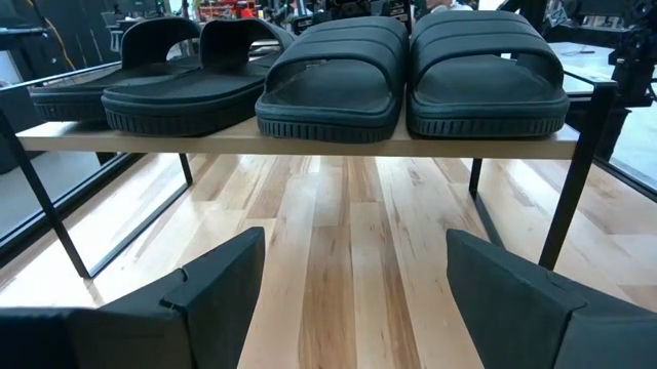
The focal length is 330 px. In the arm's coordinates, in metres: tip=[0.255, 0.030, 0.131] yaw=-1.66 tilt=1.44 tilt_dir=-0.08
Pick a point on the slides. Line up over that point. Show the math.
Slides: at (329, 76)
Going straight down, the gripper lands: below the image
Error right in the image ≈ -0.009 m
Error up in the image ≈ 0.161 m
Image right, in the arm's axes = (cos(yaw), sin(yaw)) = (cos(-1.66), sin(-1.66)) = (-0.089, -0.996)
Image up, in the arm's axes = (-sin(yaw), cos(yaw)) = (0.996, -0.089)
Move = error right × image right + error up × image up = -0.009 × (-0.089, -0.996) + 0.161 × (0.996, -0.089) = (0.161, -0.005) m
Goal = tip + move = (0.255, 0.030) + (0.161, -0.005) = (0.416, 0.025) m
Length of the move = √(0.161² + (-0.005)²) = 0.161 m
Lined up before the move (within 0.02 m)? 0.161 ≥ 0.02, so no
